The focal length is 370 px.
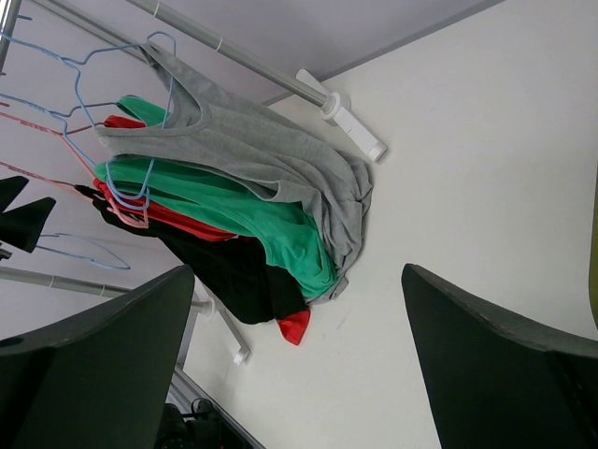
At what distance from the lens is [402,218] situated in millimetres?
517

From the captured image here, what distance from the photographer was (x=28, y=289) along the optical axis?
0.766 meters

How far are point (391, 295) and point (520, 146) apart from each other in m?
0.239

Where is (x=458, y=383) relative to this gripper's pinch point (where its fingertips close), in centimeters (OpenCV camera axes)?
(4.5, 2.4, -5.1)

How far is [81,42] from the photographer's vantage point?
0.811m

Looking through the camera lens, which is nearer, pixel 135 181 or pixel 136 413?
pixel 136 413

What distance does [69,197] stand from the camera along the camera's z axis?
2.646ft

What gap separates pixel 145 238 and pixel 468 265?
76.2 cm

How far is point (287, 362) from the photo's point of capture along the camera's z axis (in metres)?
0.619

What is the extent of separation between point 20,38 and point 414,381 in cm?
96.4

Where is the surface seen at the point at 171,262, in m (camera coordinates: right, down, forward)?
(-0.338, 0.087, 0.955)

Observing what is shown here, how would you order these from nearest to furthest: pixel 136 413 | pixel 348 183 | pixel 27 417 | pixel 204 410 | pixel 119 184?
pixel 27 417 < pixel 136 413 < pixel 119 184 < pixel 348 183 < pixel 204 410

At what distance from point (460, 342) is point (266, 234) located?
1.539ft

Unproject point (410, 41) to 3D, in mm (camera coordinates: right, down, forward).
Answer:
(188, -319, 616)

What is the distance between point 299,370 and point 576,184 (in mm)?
453

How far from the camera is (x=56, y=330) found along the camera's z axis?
0.267 feet

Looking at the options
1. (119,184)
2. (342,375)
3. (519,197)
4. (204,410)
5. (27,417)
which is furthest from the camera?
(204,410)

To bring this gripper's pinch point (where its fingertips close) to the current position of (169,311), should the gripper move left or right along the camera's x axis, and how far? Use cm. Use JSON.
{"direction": "left", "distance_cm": 4.3}

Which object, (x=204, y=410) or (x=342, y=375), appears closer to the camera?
(x=342, y=375)

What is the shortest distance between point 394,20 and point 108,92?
0.650 meters

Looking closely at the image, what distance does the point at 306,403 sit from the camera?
1.841 ft

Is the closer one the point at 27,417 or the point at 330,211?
the point at 27,417

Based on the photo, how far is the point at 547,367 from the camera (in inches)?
2.48

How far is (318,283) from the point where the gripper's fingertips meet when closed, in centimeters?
42.2

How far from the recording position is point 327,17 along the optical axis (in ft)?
2.099

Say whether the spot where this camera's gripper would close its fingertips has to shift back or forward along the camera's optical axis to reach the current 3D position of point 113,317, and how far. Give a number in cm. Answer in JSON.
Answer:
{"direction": "back", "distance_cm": 6.0}

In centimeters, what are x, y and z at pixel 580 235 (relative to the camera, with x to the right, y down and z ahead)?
(27.0, 0.6, 34.8)
